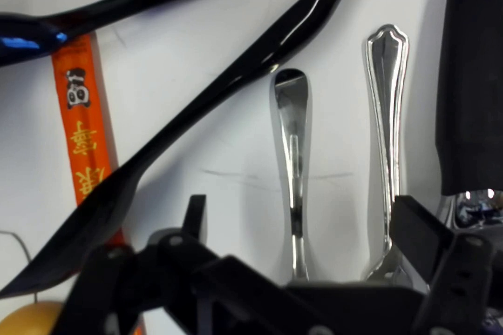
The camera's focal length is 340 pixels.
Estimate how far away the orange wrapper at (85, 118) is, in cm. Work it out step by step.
True size: about 2.3 cm
Edge pixels: (63, 122), (102, 116)
Apparent size = sqrt((102 - 63)^2 + (122 - 116)^2) = 39 px
Depth = focal length * true size / apparent size = 340 * 2.3 / 39 = 20.1 cm
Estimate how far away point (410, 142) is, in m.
0.19
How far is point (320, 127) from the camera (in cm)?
19.3
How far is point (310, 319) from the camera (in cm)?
7.3
